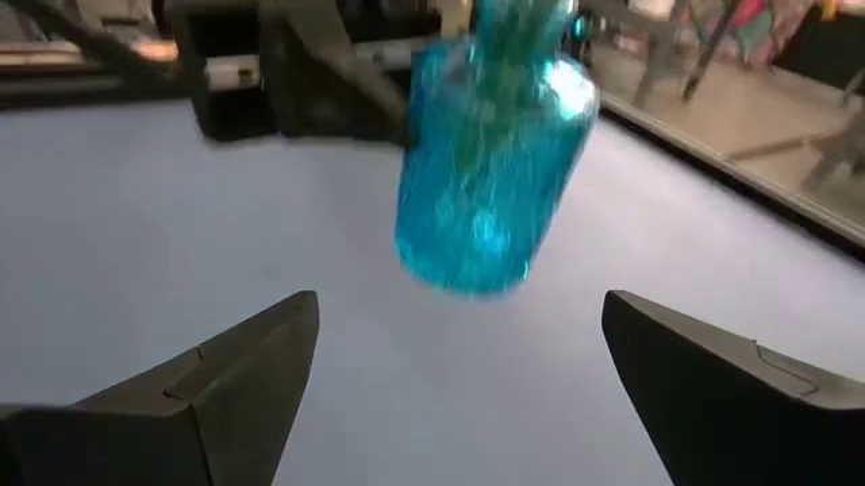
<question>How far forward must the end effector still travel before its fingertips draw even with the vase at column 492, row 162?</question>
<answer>4.4 cm.</answer>
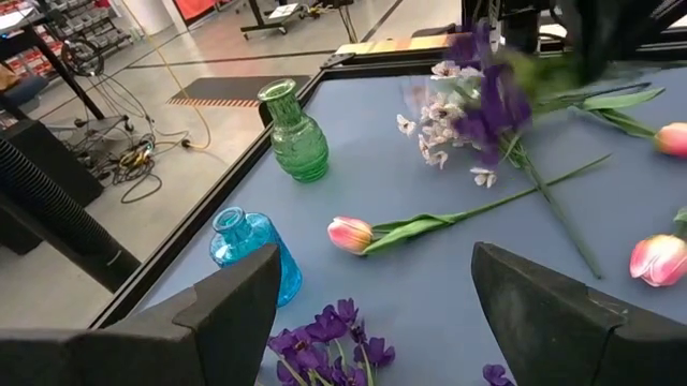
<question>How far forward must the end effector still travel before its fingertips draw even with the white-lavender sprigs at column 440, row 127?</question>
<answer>34.2 cm.</answer>
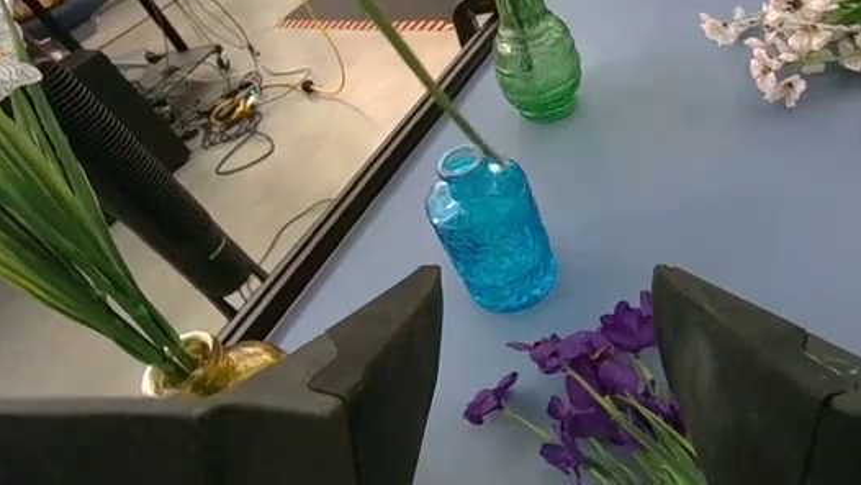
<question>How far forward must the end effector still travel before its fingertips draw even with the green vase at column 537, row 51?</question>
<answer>35.2 cm.</answer>
